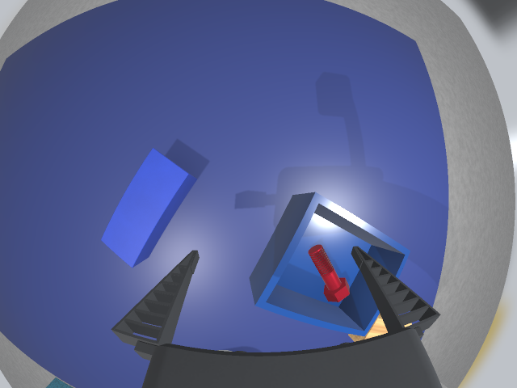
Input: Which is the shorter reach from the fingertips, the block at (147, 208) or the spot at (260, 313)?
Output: block at (147, 208)
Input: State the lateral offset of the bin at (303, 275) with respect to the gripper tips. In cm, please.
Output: 5 right
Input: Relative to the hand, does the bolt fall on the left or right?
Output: right
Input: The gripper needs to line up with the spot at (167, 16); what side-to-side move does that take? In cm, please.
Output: 18 left
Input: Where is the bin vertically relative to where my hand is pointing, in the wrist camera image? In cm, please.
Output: 11 down
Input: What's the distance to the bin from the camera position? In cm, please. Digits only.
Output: 25
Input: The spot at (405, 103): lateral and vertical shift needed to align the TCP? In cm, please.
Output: 27 right, 13 up
